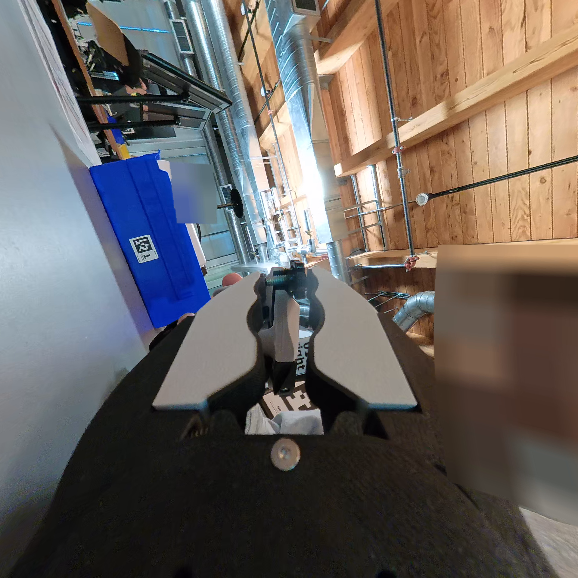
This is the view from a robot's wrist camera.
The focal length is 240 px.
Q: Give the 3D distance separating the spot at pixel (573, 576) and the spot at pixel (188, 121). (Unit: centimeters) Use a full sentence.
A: The real-world distance between the spot at pixel (573, 576) and the spot at pixel (188, 121) is approximately 177.6 cm.
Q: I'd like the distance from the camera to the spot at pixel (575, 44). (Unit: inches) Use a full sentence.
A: The z-distance from the camera to the spot at pixel (575, 44) is 52.9 in.
